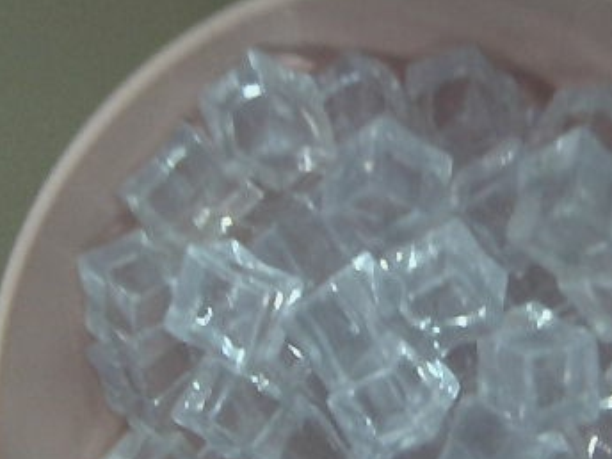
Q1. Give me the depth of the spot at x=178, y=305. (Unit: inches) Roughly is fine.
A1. About 9 in

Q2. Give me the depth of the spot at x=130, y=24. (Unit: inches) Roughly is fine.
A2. About 11 in

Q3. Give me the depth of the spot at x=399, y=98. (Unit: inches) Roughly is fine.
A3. About 8 in

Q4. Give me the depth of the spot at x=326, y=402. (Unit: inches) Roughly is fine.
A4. About 9 in

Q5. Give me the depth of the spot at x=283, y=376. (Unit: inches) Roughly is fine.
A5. About 9 in

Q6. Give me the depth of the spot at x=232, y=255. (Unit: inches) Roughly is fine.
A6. About 9 in

